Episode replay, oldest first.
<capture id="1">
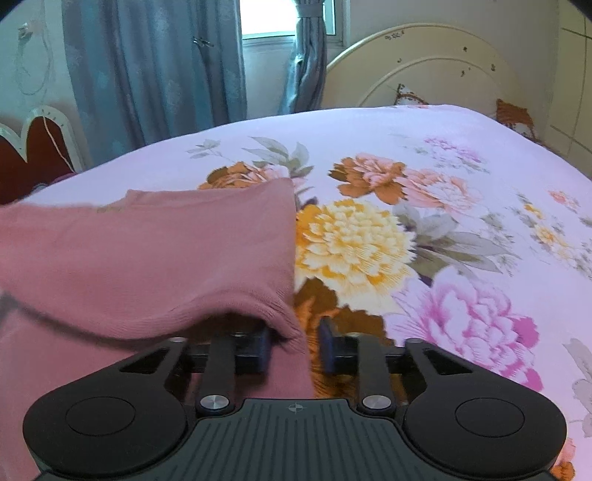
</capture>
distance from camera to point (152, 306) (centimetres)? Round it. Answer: 15 centimetres
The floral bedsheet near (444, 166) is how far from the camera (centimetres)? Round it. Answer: 31 centimetres
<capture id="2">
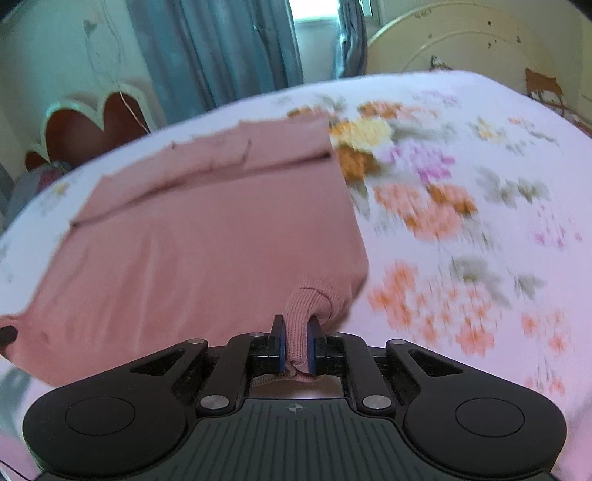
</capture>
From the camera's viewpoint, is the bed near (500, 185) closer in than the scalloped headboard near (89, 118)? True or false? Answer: true
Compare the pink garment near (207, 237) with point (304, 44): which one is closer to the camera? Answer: the pink garment near (207, 237)
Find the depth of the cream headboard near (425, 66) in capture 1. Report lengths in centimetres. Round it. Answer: 107 centimetres
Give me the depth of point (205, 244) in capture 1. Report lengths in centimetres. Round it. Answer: 19 centimetres
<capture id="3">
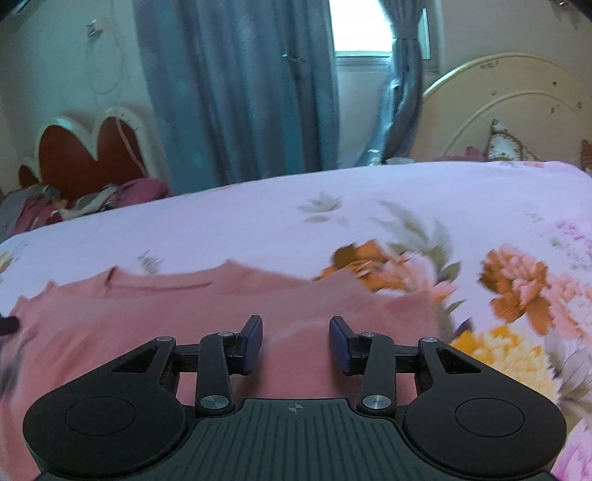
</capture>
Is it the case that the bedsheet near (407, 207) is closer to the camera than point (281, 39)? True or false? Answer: true
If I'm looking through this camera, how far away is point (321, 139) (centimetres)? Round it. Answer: 107 centimetres
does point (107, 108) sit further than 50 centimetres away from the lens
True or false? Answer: true
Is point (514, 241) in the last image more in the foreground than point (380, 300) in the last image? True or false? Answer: false
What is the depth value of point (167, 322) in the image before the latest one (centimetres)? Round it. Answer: 22 centimetres
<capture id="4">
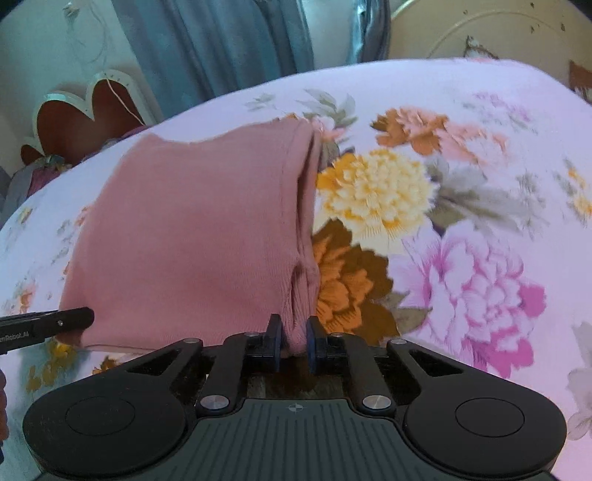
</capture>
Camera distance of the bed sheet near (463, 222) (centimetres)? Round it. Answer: 18 centimetres
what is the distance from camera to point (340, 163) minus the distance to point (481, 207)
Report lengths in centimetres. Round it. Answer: 8 centimetres
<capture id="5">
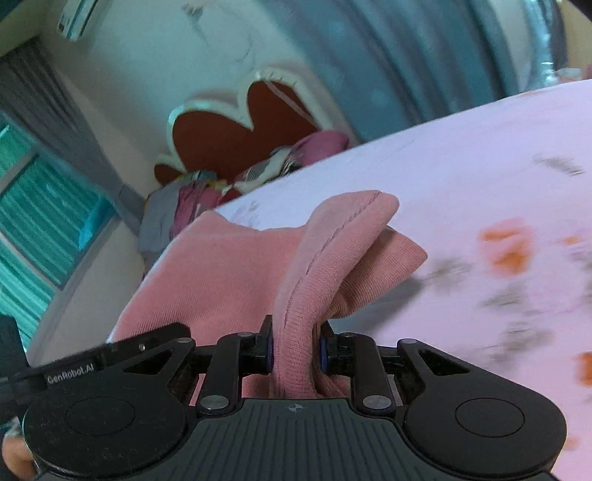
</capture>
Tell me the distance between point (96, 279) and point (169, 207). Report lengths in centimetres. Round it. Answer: 81 centimetres
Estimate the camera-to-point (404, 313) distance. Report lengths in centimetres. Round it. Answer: 22 centimetres
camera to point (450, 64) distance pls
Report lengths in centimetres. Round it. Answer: 78 centimetres
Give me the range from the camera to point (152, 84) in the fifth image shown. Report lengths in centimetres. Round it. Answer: 130 centimetres
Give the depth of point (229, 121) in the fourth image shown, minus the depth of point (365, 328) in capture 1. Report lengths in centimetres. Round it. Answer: 23 centimetres
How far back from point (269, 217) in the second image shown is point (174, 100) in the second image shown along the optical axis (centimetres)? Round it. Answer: 98 centimetres
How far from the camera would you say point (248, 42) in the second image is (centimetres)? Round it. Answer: 110 centimetres
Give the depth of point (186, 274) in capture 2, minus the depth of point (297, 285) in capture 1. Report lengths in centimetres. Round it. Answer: 7 centimetres
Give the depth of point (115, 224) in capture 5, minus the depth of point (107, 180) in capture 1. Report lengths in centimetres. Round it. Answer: 139 centimetres
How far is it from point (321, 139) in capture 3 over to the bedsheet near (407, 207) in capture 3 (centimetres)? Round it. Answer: 86 centimetres
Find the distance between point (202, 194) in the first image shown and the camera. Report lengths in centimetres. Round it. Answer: 24 centimetres
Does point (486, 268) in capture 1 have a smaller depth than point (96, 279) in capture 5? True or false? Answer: true
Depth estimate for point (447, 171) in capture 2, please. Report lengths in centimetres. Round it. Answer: 31 centimetres
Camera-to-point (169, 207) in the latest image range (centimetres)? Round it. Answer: 148 centimetres
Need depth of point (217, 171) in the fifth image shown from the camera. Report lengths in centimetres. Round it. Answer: 164 centimetres
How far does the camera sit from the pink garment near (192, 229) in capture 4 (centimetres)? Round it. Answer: 18 centimetres
